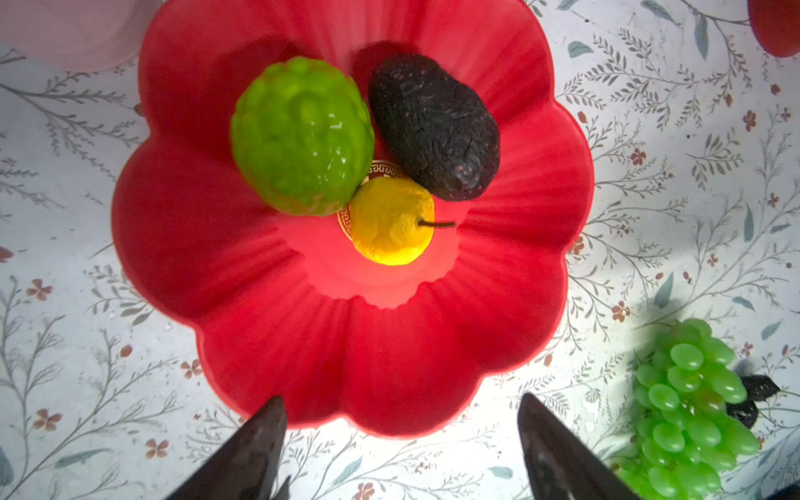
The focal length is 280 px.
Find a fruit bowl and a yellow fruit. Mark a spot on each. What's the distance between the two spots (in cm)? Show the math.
Fruit bowl: pixel (376, 344), depth ≈ 19.3 cm
Yellow fruit: pixel (390, 203), depth ≈ 15.0 cm
Gap across the image ≈ 8.4 cm
Depth gap = 19.3 − 15.0 = 4.3 cm
Distance = √(gap across the image² + depth gap²) = √(8.4² + 4.3²) = 9.4 cm
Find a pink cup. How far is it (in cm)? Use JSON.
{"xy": [76, 35], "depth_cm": 13.8}
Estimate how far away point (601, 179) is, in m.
0.235
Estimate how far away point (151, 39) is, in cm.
12.3
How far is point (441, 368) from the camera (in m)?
0.185
